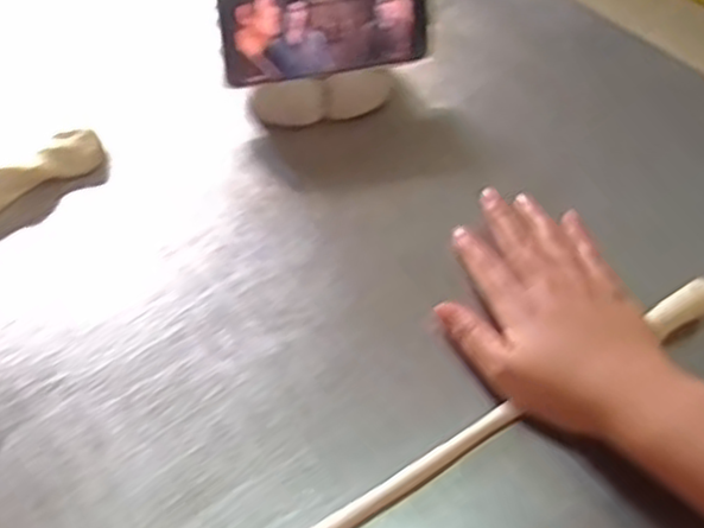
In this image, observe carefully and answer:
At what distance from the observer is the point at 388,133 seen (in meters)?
0.637

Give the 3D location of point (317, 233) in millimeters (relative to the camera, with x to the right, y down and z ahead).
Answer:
(-25, -20, 573)

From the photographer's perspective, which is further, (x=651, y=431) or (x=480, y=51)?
(x=480, y=51)

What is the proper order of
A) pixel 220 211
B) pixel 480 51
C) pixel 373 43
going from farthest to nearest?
pixel 480 51 > pixel 373 43 > pixel 220 211

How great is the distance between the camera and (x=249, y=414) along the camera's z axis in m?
0.480

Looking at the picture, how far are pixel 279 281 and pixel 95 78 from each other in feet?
0.818

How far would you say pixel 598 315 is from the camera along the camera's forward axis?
0.492 meters

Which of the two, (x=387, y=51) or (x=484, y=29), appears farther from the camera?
(x=484, y=29)

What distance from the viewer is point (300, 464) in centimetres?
46.1

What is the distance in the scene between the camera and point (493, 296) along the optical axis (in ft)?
1.723

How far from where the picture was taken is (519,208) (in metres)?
0.570

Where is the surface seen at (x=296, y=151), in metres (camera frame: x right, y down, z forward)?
(-0.043, -0.082, 0.623)

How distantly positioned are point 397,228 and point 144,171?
0.186m

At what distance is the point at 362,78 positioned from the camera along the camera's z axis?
630 mm

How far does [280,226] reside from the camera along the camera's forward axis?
0.573 meters

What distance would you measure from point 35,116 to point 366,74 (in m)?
0.254

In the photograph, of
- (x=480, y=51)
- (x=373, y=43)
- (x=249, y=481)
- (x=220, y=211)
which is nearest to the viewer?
(x=249, y=481)

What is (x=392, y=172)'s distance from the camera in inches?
24.16

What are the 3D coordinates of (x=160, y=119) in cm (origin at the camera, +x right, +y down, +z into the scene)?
(-14.6, -11.0, 62.8)

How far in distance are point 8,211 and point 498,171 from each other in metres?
0.340

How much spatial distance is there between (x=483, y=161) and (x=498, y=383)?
18.5 cm

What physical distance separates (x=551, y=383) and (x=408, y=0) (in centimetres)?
30.4

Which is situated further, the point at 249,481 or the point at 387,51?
the point at 387,51
